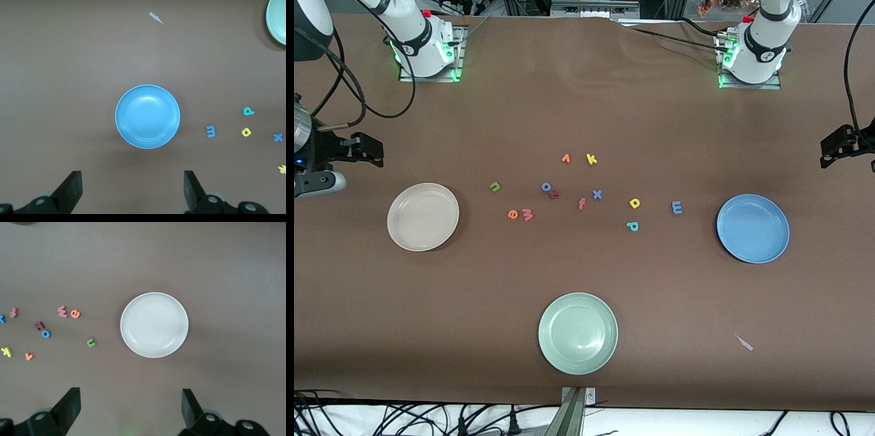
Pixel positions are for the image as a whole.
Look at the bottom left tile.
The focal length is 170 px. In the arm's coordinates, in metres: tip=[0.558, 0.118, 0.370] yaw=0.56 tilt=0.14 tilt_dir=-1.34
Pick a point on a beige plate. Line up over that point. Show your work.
Beige plate: pixel (154, 325)
Going straight down, the gripper lands at: (144, 319)
Offset right in the picture ≈ 0.029 m
Offset up in the picture ≈ -0.018 m
Picture right, in the arm's axes = (cos(yaw), sin(yaw)) = (cos(0.56), sin(0.56)) = (0.847, 0.531)
Picture up, in the arm's axes = (-sin(yaw), cos(yaw)) = (-0.531, 0.847)
Move = offset right * picture right + offset up * picture up = 0.029 * (0.847, 0.531) + (-0.018) * (-0.531, 0.847) = (0.034, 0.000) m
Goal = tip + move = (0.558, 0.118) + (0.034, 0.000) = (0.592, 0.118) m
Length of the move = sqrt(0.034^2 + 0.000^2) = 0.034 m
Lined up to begin with (within 0.02 m)? 0.034 >= 0.02, so no
